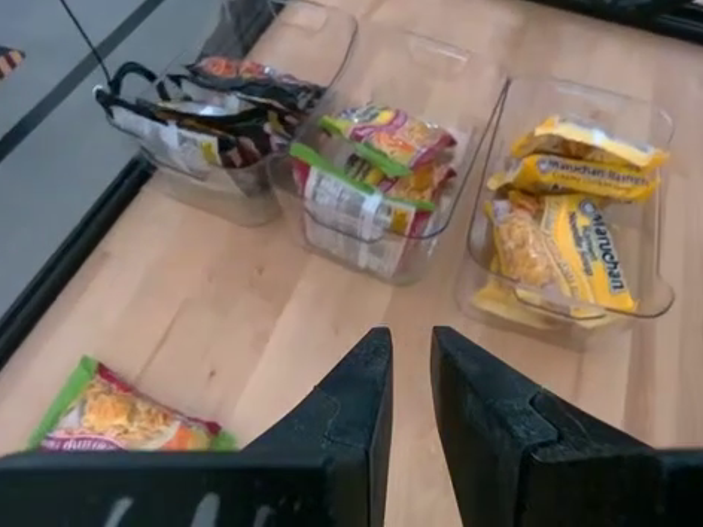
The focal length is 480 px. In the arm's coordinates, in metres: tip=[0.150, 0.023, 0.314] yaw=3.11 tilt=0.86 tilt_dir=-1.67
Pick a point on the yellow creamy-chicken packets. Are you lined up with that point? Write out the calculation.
Yellow creamy-chicken packets: pixel (568, 235)
Going straight down, the gripper lands at: (353, 483)
Error right in the image ≈ 0.190 m
Error up in the image ≈ 0.201 m
Image right, in the arm's axes = (cos(yaw), sin(yaw)) = (cos(3.11), sin(3.11)) = (-1.000, 0.032)
Image up, in the arm's axes = (-sin(yaw), cos(yaw)) = (-0.032, -1.000)
Move = error right × image right + error up × image up = 0.190 × (-1.000, 0.032) + 0.201 × (-0.032, -1.000) = (-0.196, -0.195) m
New position = tip + move = (0.150, 0.023) + (-0.196, -0.195) = (-0.046, -0.172) m
Length of the move = √((-0.196)² + (-0.195)²) = 0.276 m
Lined up (within 0.02 m)? 0.276 ≥ 0.02, so no
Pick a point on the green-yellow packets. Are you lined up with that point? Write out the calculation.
Green-yellow packets: pixel (374, 168)
Going straight down, the gripper lands at: (353, 483)
Error right in the image ≈ 0.014 m
Error up in the image ≈ 0.279 m
Image right, in the arm's axes = (cos(yaw), sin(yaw)) = (cos(3.11), sin(3.11)) = (-1.000, 0.032)
Image up, in the arm's axes = (-sin(yaw), cos(yaw)) = (-0.032, -1.000)
Move = error right × image right + error up × image up = 0.014 × (-1.000, 0.032) + 0.279 × (-0.032, -1.000) = (-0.023, -0.279) m
New position = tip + move = (0.150, 0.023) + (-0.023, -0.279) = (0.127, -0.256) m
Length of the move = √((-0.023)² + (-0.279)²) = 0.280 m
Lined up (within 0.02 m)? 0.280 ≥ 0.02, so no
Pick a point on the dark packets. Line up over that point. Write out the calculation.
Dark packets: pixel (225, 94)
Going straight down, the gripper lands at: (353, 483)
Error right in the image ≈ -0.126 m
Error up in the image ≈ 0.314 m
Image right, in the arm's axes = (cos(yaw), sin(yaw)) = (cos(3.11), sin(3.11)) = (-1.000, 0.032)
Image up, in the arm's axes = (-sin(yaw), cos(yaw)) = (-0.032, -1.000)
Move = error right × image right + error up × image up = -0.126 × (-1.000, 0.032) + 0.314 × (-0.032, -1.000) = (0.116, -0.318) m
New position = tip + move = (0.150, 0.023) + (0.116, -0.318) = (0.266, -0.295) m
Length of the move = √(0.116² + (-0.318)²) = 0.338 m
Lined up before moving (within 0.02 m)? 0.338 ≥ 0.02, so no
